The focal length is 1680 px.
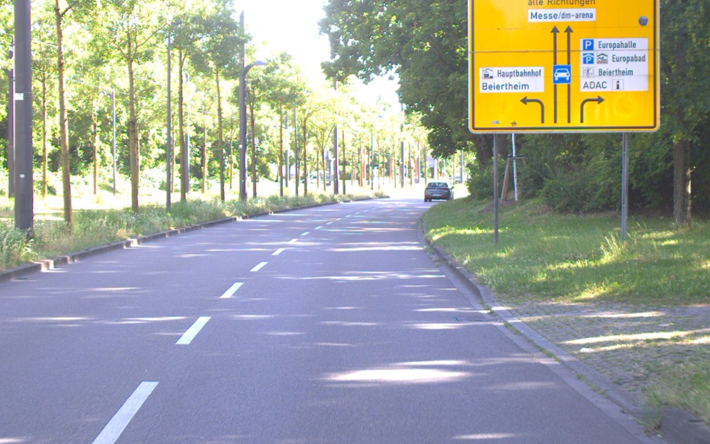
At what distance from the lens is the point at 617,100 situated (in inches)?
1229

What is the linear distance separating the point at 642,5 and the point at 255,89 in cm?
4470

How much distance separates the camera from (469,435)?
400 inches

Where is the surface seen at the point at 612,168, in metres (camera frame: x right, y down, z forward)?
(6.37, -1.32, 41.73)

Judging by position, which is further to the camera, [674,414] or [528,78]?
[528,78]

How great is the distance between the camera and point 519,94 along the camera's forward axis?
31436mm

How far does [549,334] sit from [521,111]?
1492 cm

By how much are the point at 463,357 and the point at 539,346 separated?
1158 mm

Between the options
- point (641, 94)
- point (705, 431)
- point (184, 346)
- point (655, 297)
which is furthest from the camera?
point (641, 94)

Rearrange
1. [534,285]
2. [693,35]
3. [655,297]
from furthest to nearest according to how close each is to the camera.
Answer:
[693,35] > [534,285] > [655,297]

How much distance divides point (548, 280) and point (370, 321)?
4560 millimetres

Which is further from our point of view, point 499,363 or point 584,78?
point 584,78

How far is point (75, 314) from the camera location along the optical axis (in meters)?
18.4

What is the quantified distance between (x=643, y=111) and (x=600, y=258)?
6.78m

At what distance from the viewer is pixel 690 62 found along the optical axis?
3630cm

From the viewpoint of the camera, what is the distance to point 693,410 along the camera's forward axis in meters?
10.5

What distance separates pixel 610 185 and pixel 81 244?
1524 cm

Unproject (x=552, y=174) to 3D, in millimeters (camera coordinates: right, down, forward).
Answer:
(5369, -1273, 45632)

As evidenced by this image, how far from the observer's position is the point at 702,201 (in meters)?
36.4

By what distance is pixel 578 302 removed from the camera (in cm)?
2072

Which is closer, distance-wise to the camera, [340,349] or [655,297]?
[340,349]

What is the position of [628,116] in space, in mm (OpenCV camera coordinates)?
(5063, -1942, 31196)

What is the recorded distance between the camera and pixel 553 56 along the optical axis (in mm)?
31327
